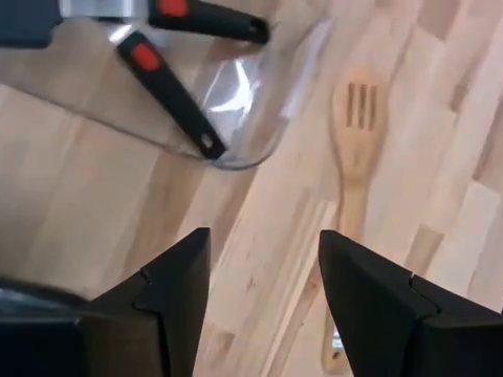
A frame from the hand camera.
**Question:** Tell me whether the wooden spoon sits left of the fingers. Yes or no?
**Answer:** No.

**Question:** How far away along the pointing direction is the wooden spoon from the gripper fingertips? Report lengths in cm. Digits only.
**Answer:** 25.1

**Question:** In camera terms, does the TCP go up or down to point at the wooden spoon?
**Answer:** up

